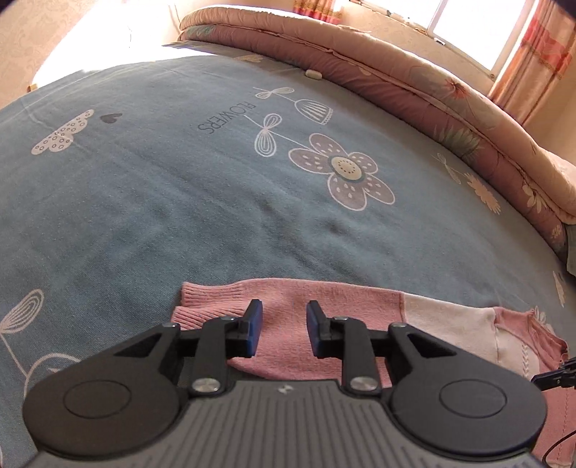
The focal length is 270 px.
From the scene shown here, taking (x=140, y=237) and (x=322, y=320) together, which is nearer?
(x=322, y=320)

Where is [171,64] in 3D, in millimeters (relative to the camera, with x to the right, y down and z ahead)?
(-283, -442, 511)

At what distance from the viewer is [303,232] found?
0.292 m

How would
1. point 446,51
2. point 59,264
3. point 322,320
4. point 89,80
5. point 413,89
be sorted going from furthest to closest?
point 446,51
point 413,89
point 89,80
point 59,264
point 322,320

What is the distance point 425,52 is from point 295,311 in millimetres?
2334

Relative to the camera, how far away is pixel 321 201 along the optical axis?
1.099 feet

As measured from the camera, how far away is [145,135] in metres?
0.320

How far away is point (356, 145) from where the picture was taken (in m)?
0.457

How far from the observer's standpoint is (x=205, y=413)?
0.047 metres

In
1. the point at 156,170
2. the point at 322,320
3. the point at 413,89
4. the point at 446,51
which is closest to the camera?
the point at 322,320

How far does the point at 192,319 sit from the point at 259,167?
21.6 centimetres

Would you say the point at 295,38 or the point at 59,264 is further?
the point at 295,38

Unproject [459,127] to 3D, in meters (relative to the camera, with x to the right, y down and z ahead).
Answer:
(0.516, -0.343, 0.619)

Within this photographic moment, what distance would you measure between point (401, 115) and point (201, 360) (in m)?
0.814

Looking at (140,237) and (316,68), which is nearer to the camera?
(140,237)

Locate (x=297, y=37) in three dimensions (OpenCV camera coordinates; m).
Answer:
(0.040, -0.655, 0.671)

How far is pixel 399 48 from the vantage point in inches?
23.36

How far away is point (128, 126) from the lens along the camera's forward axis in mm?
324

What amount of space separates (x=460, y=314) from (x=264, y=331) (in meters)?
0.247

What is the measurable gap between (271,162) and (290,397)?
331mm

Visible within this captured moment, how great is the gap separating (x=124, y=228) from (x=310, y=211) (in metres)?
0.209

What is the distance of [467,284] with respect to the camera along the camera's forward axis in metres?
0.325

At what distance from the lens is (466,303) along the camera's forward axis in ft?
0.990
